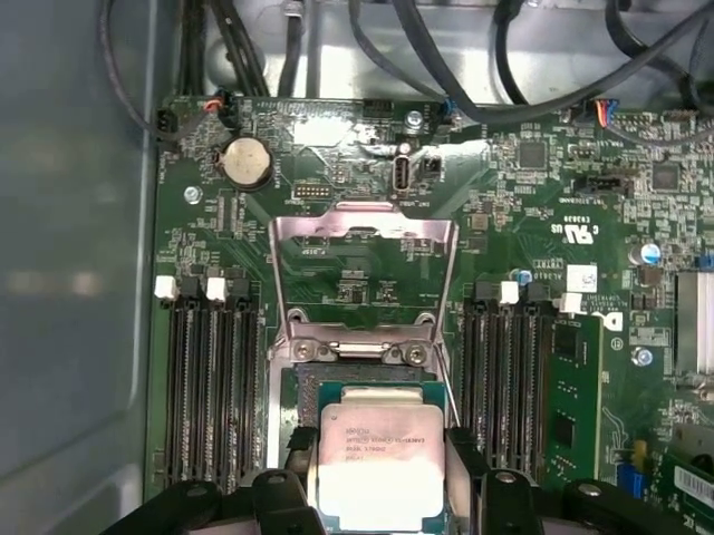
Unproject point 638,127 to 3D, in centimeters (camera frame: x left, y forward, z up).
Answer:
(-12.4, 19.1, 6.3)

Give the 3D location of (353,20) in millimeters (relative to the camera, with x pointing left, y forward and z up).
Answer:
(1, 206, 118)

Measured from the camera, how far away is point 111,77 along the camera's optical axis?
153 mm

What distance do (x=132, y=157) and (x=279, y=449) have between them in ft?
0.439

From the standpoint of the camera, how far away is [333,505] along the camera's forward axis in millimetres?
153

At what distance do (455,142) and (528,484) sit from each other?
137 mm

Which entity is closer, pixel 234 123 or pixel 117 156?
pixel 117 156

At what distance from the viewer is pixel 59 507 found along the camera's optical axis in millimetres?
139

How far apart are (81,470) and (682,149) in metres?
0.268

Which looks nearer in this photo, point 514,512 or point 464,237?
point 514,512

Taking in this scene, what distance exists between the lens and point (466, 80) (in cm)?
20.5

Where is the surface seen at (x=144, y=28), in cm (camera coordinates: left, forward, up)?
(8.6, 18.0, 10.0)

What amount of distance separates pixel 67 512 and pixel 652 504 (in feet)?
0.692

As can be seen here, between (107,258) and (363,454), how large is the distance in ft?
0.379

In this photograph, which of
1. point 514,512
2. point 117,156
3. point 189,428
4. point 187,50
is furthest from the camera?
point 187,50

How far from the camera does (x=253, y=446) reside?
0.611ft

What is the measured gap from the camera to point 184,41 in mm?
207

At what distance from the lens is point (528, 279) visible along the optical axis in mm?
181

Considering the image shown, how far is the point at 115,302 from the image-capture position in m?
0.166

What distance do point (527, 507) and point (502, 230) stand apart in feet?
0.392

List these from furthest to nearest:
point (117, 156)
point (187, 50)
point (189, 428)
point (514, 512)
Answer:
point (187, 50)
point (189, 428)
point (117, 156)
point (514, 512)

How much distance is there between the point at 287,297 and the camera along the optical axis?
0.620 ft

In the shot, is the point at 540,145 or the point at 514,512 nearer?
the point at 514,512
